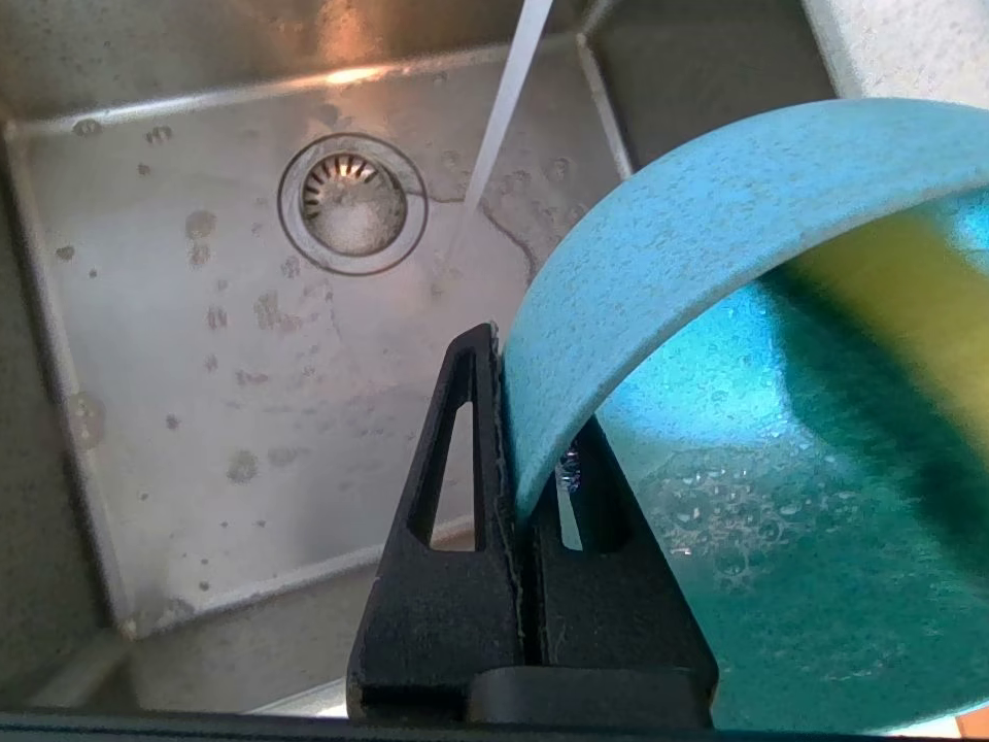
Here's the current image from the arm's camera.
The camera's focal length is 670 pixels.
Let me know the depth of the round drain seen at (352, 207).
A. 32.3 cm
B. 51.5 cm
C. 82.2 cm
B. 51.5 cm
Quick check: width of the round drain seen at (352, 207)?
A. 18.5 cm
B. 11.3 cm
C. 6.9 cm
D. 30.2 cm
B. 11.3 cm
